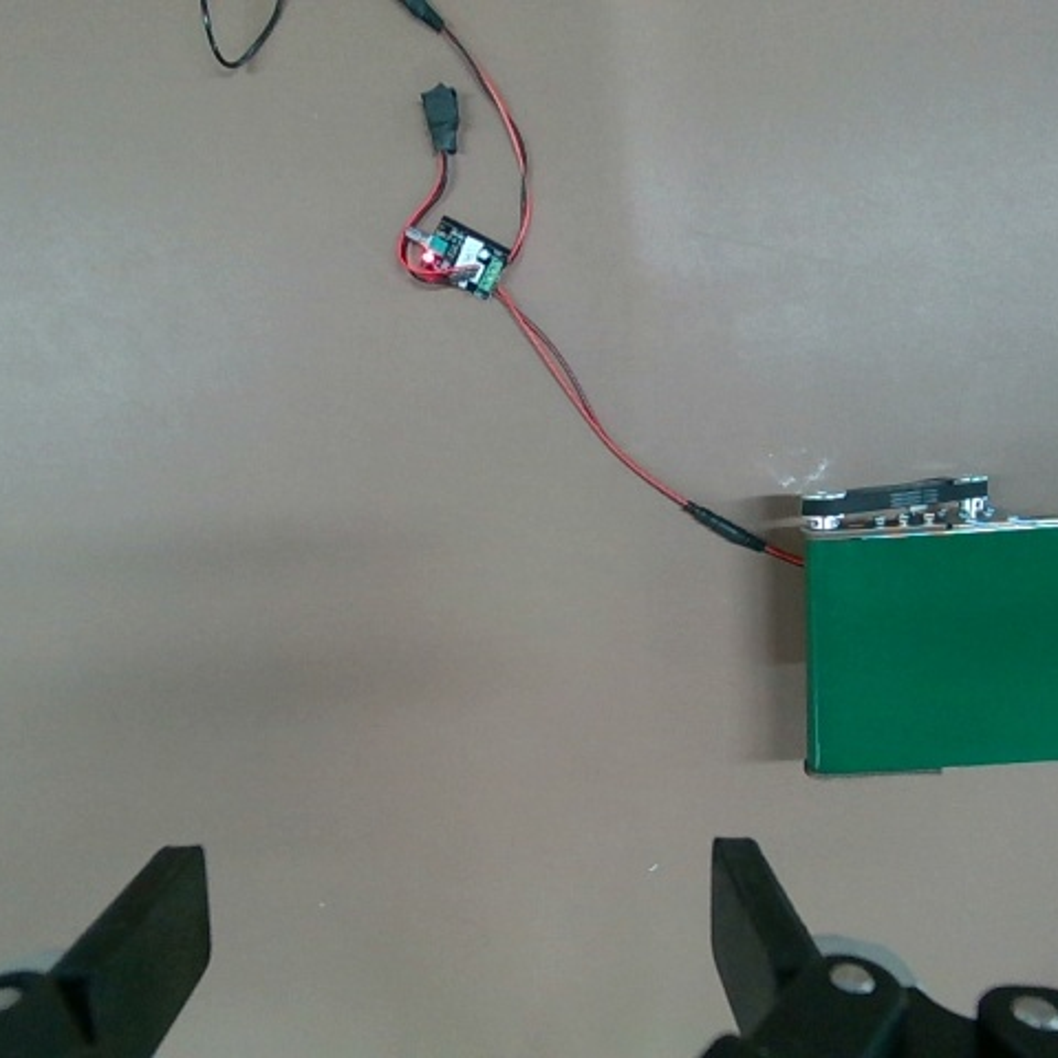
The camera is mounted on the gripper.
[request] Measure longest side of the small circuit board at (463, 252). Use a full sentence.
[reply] The physical length of the small circuit board at (463, 252) comes to roughly 5.0 cm.
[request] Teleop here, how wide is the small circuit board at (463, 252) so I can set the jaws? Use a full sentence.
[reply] Width-wise, the small circuit board at (463, 252) comes in at 3.6 cm.
